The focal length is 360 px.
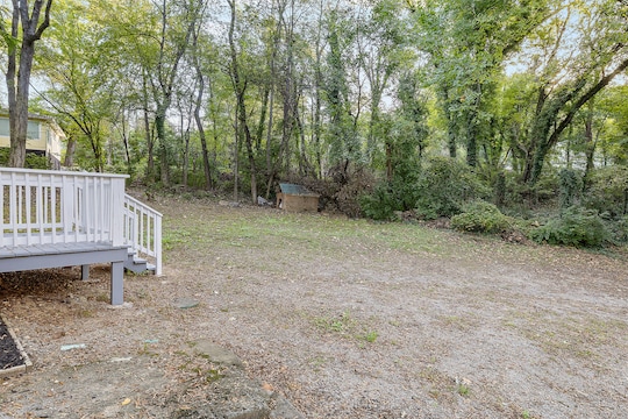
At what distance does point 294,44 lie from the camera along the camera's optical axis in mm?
12401

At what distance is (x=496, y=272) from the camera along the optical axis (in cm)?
642

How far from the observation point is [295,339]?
3259mm

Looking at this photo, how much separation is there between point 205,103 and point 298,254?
1025 cm

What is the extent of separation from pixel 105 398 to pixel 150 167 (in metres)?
14.4

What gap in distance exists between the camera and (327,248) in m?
7.53

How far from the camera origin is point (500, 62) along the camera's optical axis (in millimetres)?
11147

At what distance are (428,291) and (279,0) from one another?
11.8 meters

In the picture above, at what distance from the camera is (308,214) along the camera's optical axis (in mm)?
12584

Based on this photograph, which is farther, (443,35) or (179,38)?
(179,38)

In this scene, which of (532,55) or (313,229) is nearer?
(313,229)

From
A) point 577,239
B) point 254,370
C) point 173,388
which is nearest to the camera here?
point 173,388

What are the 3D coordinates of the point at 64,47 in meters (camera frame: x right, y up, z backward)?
(-8.90, 5.79, -12.59)

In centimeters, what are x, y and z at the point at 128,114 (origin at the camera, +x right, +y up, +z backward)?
(-729, 373, -1396)

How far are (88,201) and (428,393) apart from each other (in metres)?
3.57

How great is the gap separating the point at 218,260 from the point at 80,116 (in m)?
11.9

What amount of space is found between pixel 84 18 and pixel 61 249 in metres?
13.6

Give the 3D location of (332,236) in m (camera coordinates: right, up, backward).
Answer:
(0.44, -0.66, -8.85)

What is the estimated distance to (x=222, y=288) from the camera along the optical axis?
4590 mm

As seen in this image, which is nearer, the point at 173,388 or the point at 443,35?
the point at 173,388

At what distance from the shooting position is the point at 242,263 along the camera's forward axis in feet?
19.2

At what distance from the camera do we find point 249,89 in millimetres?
14019

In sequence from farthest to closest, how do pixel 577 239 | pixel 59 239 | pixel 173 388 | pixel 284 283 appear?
pixel 577 239 > pixel 284 283 > pixel 59 239 > pixel 173 388
